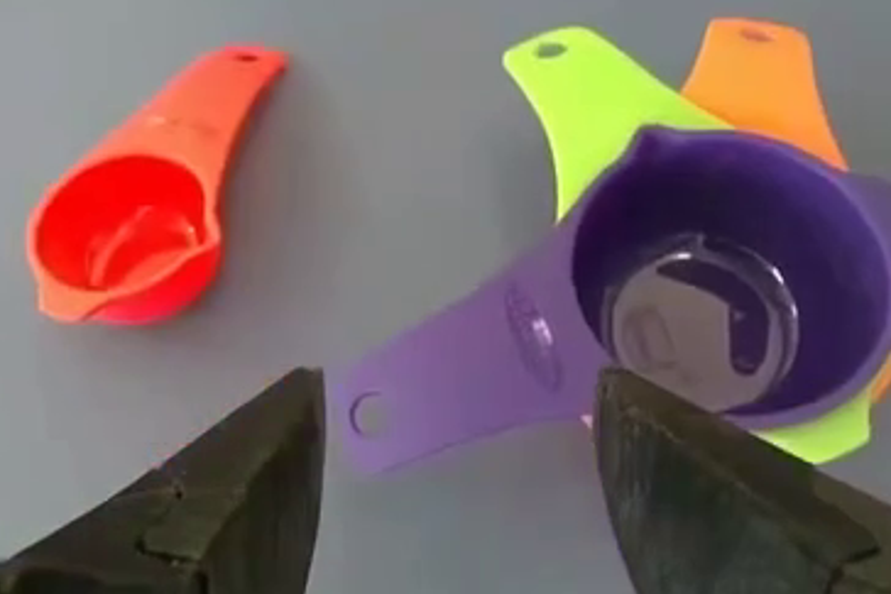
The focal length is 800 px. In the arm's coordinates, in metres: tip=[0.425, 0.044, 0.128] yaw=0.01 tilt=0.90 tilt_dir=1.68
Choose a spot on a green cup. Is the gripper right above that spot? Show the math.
Green cup: pixel (581, 81)
Going straight down, the gripper lands at: (487, 578)
Gap right in the picture ~ 0.037 m
Gap up in the picture ~ 0.131 m
Picture right, in the arm's axes = (cos(yaw), sin(yaw)) = (cos(0.01), sin(0.01)) = (1.000, 0.010)
Picture up, in the arm's axes = (-sin(yaw), cos(yaw)) = (-0.010, 1.000)
Move = gap right * picture right + gap up * picture up = 0.037 * (1.000, 0.010) + 0.131 * (-0.010, 1.000) = (0.036, 0.131) m
Goal = tip + move = (0.425, 0.044) + (0.036, 0.131) = (0.461, 0.175) m
Length of the move = sqrt(0.036**2 + 0.131**2) = 0.136 m
Lined up (within 0.02 m)? 0.136 >= 0.02, so no
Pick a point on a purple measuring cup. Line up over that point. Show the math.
Purple measuring cup: pixel (725, 294)
Going straight down, the gripper lands at: (487, 578)
Gap right in the picture ~ 0.075 m
Gap up in the picture ~ 0.071 m
Picture right, in the arm's axes = (cos(yaw), sin(yaw)) = (cos(0.01), sin(0.01)) = (1.000, 0.010)
Picture up, in the arm's axes = (-sin(yaw), cos(yaw)) = (-0.010, 1.000)
Move = gap right * picture right + gap up * picture up = 0.075 * (1.000, 0.010) + 0.071 * (-0.010, 1.000) = (0.074, 0.072) m
Goal = tip + move = (0.425, 0.044) + (0.074, 0.072) = (0.499, 0.116) m
Length of the move = sqrt(0.074**2 + 0.072**2) = 0.103 m
Already lined up (within 0.02 m)? 0.103 >= 0.02, so no
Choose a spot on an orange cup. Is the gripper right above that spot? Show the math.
Orange cup: pixel (769, 69)
Going straight down, the gripper lands at: (487, 578)
Gap right in the picture ~ 0.094 m
Gap up in the picture ~ 0.132 m
Picture right, in the arm's axes = (cos(yaw), sin(yaw)) = (cos(0.01), sin(0.01)) = (1.000, 0.010)
Picture up, in the arm's axes = (-sin(yaw), cos(yaw)) = (-0.010, 1.000)
Move = gap right * picture right + gap up * picture up = 0.094 * (1.000, 0.010) + 0.132 * (-0.010, 1.000) = (0.093, 0.133) m
Goal = tip + move = (0.425, 0.044) + (0.093, 0.133) = (0.518, 0.177) m
Length of the move = sqrt(0.093**2 + 0.133**2) = 0.162 m
Lined up (within 0.02 m)? 0.162 >= 0.02, so no
